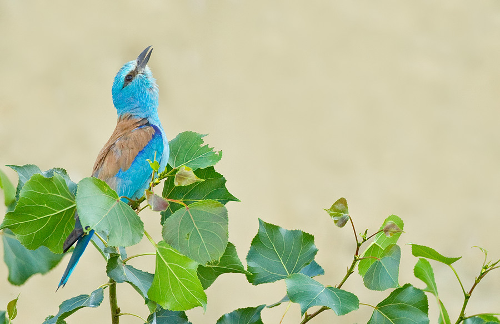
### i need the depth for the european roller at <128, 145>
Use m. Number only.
0.881

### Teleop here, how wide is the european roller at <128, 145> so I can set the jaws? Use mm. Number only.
79

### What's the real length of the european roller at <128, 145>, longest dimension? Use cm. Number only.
33.3

